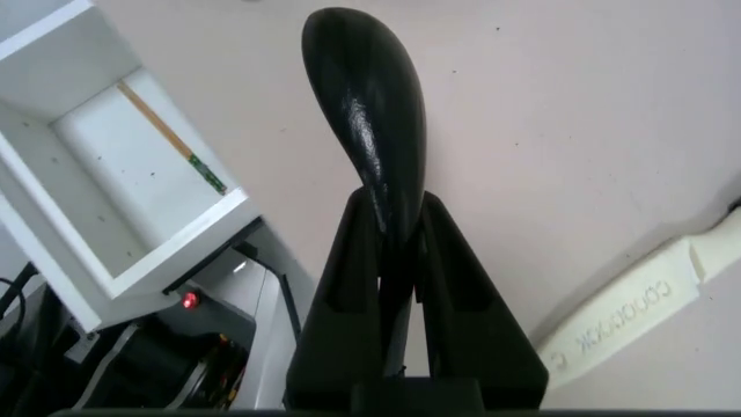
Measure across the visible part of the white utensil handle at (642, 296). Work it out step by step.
Actual size ≈ 2.8 cm
Edge pixels: (625, 271), (660, 324)
Apparent size = √((660 - 625)² + (324 - 271)²) = 64 px
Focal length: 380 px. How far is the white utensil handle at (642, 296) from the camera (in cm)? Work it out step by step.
Distance = focal length × actual size / apparent size = 380 × 2.8 / 64 = 16.6 cm
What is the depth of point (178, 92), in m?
0.168
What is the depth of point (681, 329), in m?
0.185
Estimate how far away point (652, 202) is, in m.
0.191
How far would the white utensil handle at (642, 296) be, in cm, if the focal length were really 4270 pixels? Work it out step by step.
Distance = focal length × actual size / apparent size = 4270 × 2.8 / 64 = 186.8 cm
